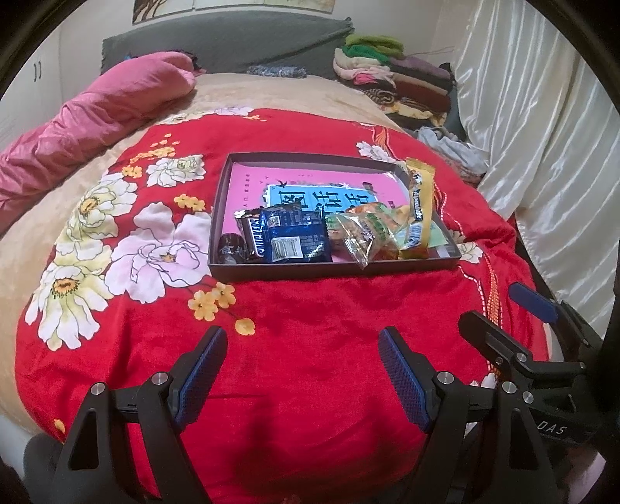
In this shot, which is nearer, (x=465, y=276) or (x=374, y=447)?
(x=374, y=447)

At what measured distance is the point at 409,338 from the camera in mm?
224

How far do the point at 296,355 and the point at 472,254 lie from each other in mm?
313

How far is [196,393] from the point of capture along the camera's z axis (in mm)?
75

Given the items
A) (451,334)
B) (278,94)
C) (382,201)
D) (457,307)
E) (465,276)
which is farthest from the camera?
(278,94)

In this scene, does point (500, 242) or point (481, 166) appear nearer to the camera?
point (500, 242)

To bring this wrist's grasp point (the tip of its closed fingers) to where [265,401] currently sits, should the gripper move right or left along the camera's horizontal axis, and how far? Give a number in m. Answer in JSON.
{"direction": "left", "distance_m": 0.032}

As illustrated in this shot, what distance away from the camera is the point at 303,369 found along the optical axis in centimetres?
19.2

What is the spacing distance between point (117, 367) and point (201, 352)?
14.4cm

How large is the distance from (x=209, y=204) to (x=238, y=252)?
0.110 m

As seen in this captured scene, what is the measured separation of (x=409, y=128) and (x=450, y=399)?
1853 mm

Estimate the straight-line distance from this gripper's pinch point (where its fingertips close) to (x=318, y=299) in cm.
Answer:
9.4

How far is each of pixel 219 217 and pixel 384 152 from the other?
1.470ft

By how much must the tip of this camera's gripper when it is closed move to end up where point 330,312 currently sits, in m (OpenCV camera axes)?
(0.024, 0.009, 0.092)

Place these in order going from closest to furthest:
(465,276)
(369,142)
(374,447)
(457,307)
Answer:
(374,447) → (457,307) → (465,276) → (369,142)

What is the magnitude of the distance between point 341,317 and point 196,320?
0.134 m

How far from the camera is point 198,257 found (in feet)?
0.804

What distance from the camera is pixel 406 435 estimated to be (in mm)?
160

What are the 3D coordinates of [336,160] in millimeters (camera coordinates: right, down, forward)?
(53, -181, 380)

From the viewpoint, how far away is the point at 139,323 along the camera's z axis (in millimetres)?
178

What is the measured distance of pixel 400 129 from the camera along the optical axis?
72.4 cm

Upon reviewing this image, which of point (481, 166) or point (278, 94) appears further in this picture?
point (481, 166)

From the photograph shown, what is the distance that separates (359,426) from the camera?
163 millimetres

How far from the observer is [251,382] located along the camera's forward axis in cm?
17.5

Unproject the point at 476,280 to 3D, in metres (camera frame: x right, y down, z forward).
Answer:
(0.237, 0.021, 0.270)

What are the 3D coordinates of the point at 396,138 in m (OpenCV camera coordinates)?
(0.270, -0.375, 0.599)

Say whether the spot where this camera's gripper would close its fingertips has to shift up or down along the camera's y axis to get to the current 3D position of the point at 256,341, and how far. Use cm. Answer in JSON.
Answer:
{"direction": "down", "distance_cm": 3.3}
